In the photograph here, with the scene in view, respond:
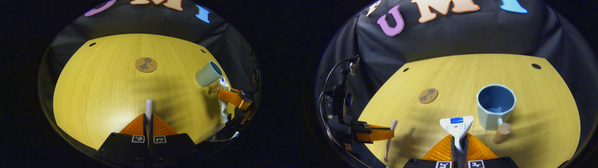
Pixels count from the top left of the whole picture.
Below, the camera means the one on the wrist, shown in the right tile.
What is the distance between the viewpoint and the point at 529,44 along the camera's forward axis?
38.5cm

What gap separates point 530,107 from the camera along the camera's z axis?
0.658ft

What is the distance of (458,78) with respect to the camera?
0.416 m

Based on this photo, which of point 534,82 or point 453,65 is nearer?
point 534,82

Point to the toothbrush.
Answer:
(389, 139)

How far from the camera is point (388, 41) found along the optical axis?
0.610 meters

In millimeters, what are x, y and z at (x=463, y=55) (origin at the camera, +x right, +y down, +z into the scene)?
(93, -212, 604)

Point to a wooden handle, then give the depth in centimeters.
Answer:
[501,133], 11.6 centimeters

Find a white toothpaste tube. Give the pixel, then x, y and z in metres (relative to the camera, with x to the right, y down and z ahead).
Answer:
(456, 125), at (0.010, 0.064, 0.120)

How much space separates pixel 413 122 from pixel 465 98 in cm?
20.4

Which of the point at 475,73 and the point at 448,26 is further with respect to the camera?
the point at 448,26

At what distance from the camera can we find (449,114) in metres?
0.282

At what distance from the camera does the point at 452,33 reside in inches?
20.02

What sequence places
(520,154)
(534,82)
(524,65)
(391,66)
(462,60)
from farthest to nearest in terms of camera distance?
(391,66) → (462,60) → (524,65) → (534,82) → (520,154)

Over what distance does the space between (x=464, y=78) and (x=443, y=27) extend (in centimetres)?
39.2

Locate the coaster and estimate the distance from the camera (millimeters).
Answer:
(428, 96), 374 millimeters

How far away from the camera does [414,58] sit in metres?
0.722

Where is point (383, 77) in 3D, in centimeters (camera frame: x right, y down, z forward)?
(-71.4, -10.5, 86.9)

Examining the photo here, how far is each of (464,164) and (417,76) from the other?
552 millimetres

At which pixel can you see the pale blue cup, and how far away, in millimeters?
[496, 105], 225 millimeters

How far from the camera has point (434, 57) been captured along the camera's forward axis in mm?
684

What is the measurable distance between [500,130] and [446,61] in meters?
0.552

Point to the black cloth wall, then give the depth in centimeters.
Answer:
(458, 35), 51.3 centimeters
